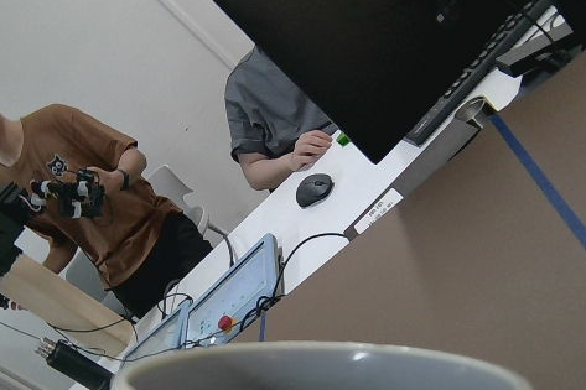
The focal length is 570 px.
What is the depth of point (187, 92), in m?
2.657
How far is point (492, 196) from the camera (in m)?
0.582
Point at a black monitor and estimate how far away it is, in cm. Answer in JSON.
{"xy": [374, 50], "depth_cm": 70.4}
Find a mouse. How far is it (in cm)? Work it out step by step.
Location: (316, 186)
Edges: (296, 197), (331, 180)
Apparent size = √((331 − 296)² + (197 − 180)²) = 39 px
Physical size ≈ 8.6 cm
Depth = focal length × physical size ÷ apparent size = 570 × 8.6 ÷ 39 = 125.7 cm
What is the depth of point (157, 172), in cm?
209.5
